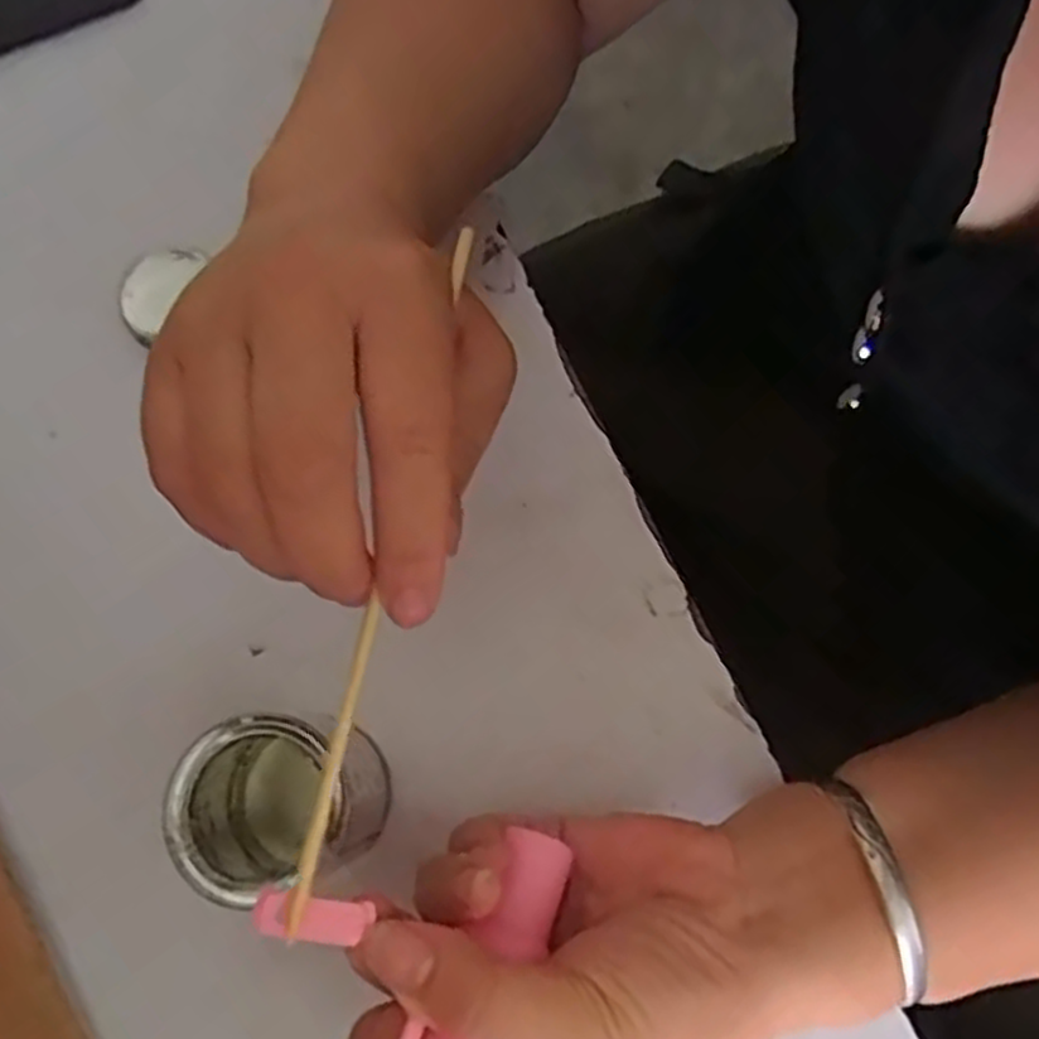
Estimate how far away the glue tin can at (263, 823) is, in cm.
27.8
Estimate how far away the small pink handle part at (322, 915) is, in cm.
21.1
